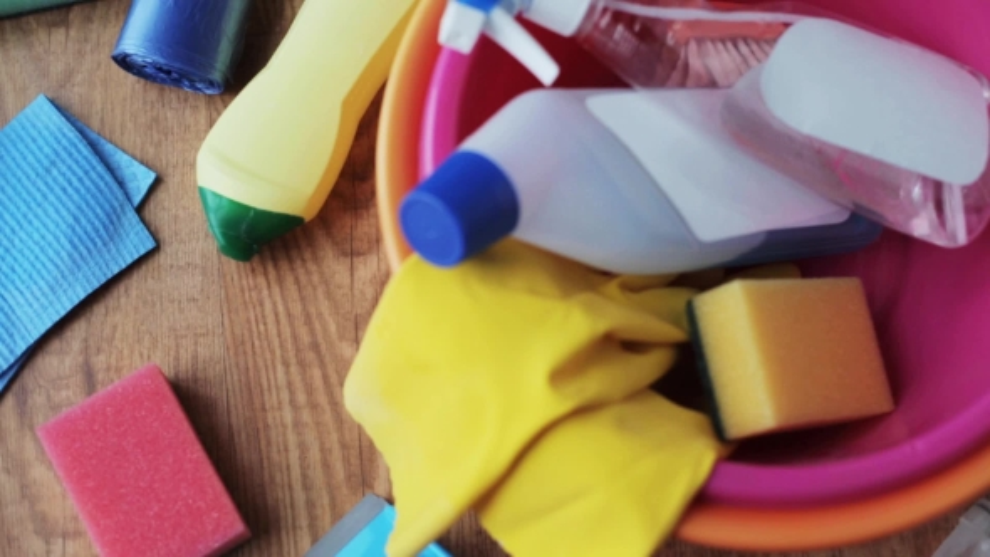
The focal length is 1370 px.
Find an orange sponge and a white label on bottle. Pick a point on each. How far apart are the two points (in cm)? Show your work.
Orange sponge: at (789, 354), depth: about 60.1 cm
White label on bottle: at (708, 166), depth: about 62.9 cm
Gap in the image plane: about 9.0 cm
Depth gap = 62.9 - 60.1 = 2.8 cm
Distance = sqrt(gap in the image plane^2 + depth gap^2) = sqrt(9.0^2 + 2.8^2) = 9.4 cm
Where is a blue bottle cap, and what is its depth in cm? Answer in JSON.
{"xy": [460, 210], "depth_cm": 53.4}
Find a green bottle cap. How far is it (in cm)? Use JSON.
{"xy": [244, 225], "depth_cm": 74.9}
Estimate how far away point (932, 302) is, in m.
0.676
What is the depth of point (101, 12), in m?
0.837
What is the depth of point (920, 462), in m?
0.570
